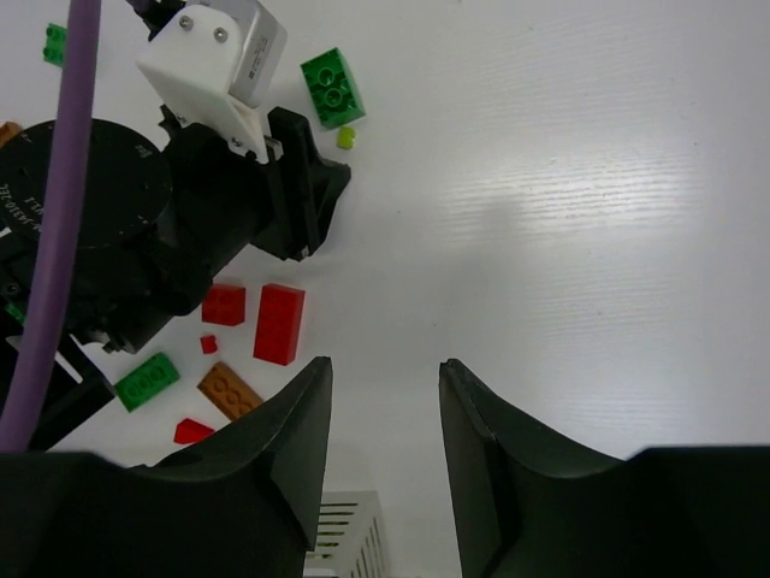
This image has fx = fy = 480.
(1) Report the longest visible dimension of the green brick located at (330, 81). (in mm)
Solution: about 51 millimetres
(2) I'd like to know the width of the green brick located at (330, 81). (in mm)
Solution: about 34 millimetres
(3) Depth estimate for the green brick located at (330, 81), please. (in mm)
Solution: about 350 millimetres
